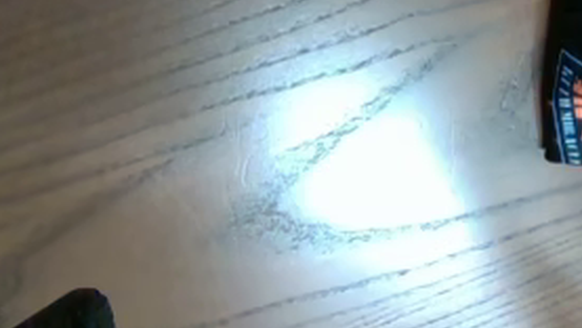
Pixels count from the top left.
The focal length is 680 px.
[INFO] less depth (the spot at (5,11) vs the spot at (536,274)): spot at (5,11)
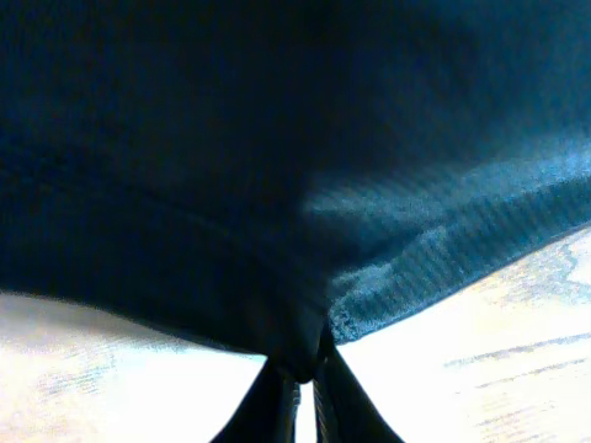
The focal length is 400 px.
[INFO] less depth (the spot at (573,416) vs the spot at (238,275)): spot at (238,275)
